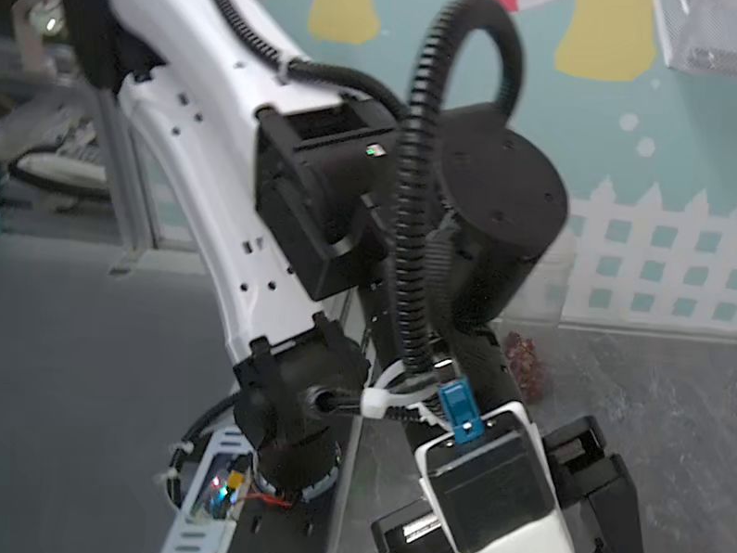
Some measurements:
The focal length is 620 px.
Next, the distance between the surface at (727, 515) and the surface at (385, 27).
Approximately 557 millimeters.
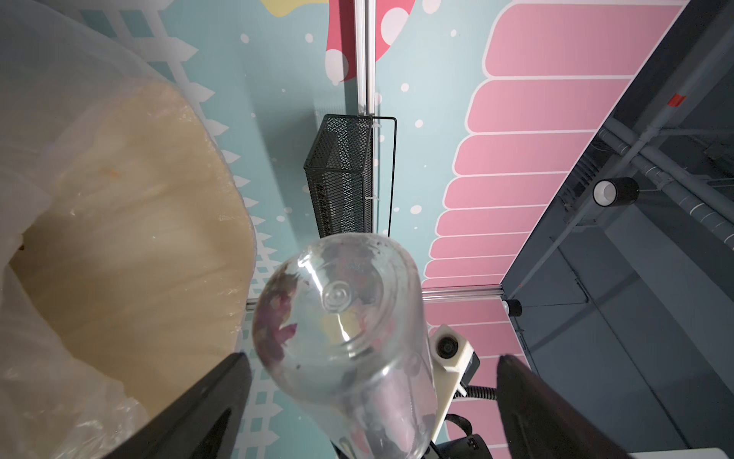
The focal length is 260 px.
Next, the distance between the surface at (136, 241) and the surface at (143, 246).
Approximately 8 millimeters.
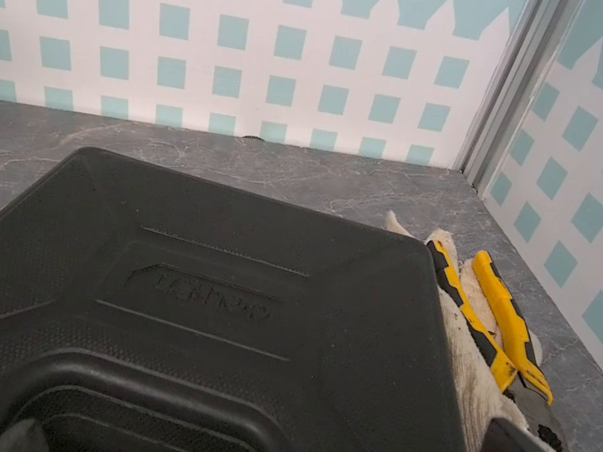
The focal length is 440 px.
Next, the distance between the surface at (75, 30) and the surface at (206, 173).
Approximately 205 millimeters.
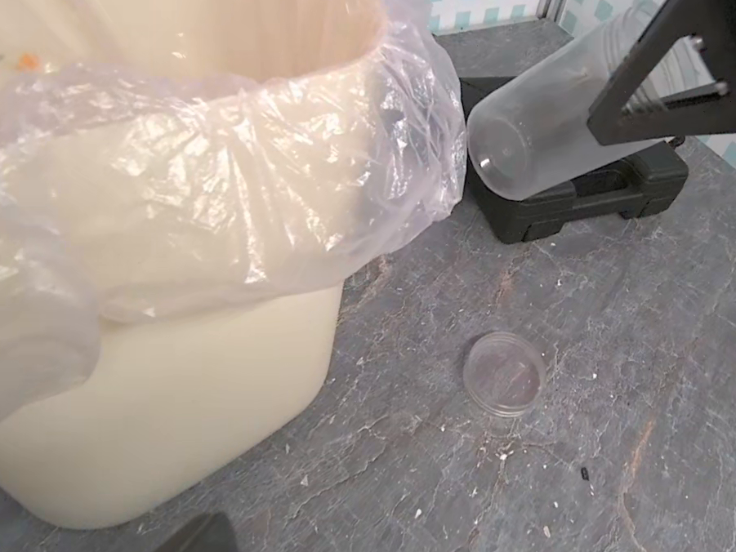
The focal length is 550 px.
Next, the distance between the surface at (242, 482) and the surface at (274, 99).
Approximately 265 millimeters.
